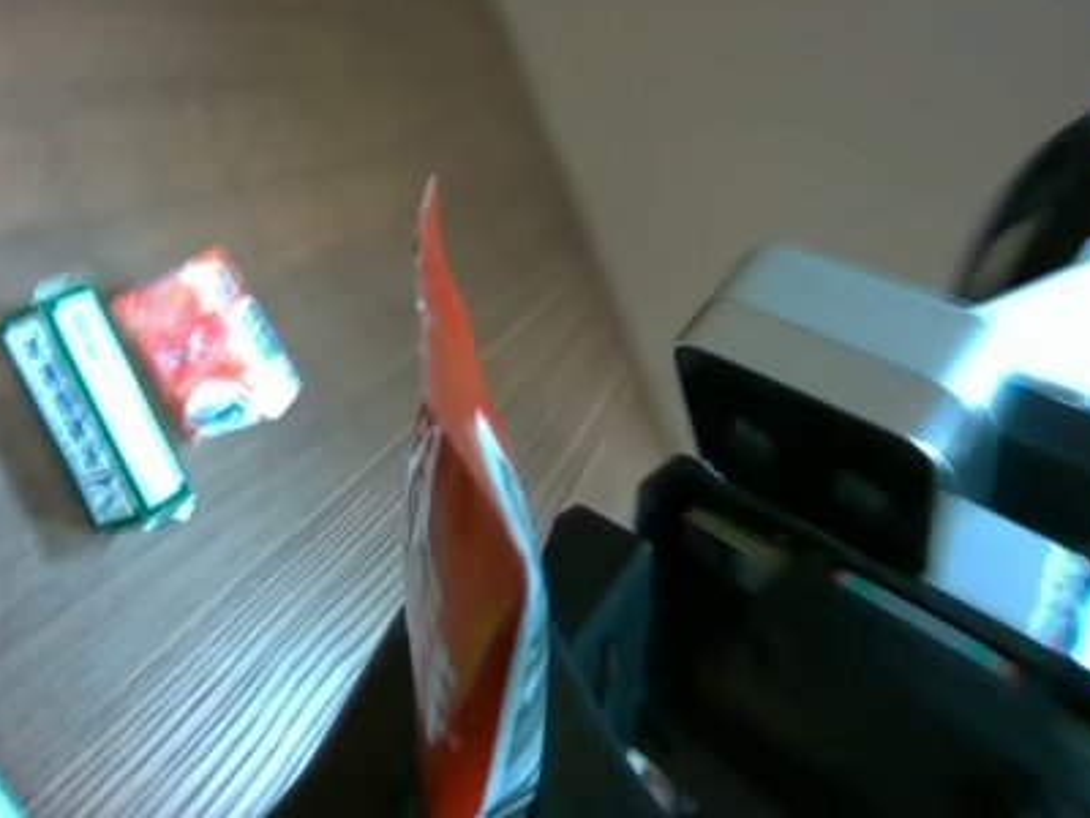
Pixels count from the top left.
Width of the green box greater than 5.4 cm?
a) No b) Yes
a
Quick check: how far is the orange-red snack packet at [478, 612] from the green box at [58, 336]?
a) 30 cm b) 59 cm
a
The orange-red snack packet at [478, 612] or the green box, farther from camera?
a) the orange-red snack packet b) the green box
b
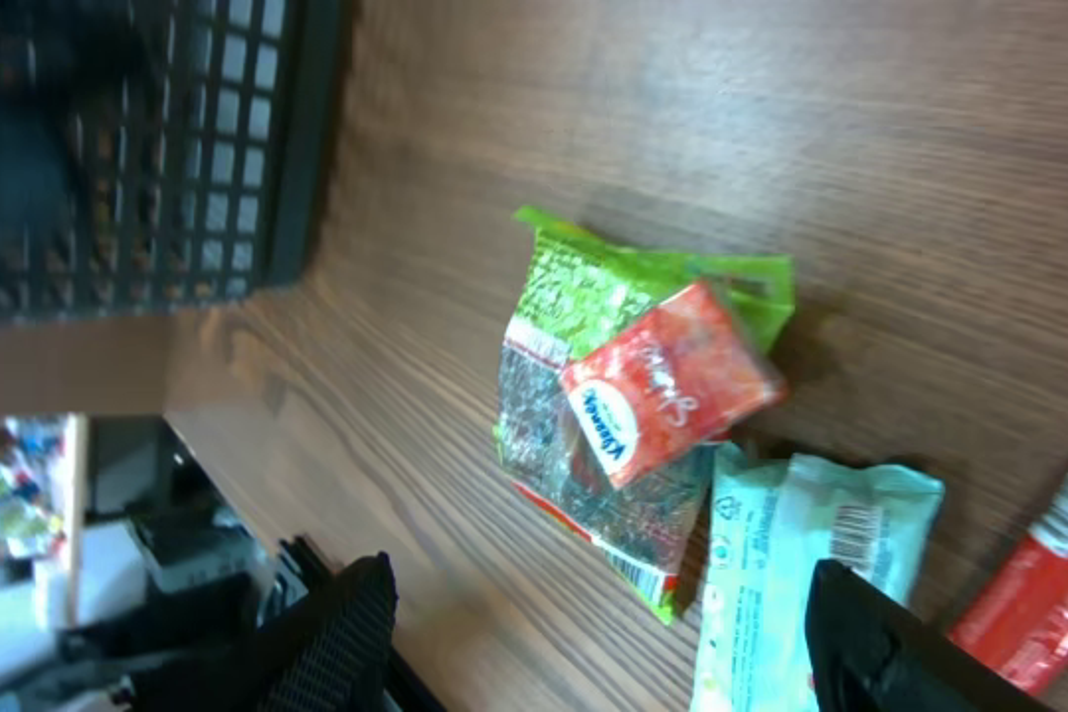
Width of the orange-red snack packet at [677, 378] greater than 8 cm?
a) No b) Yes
a
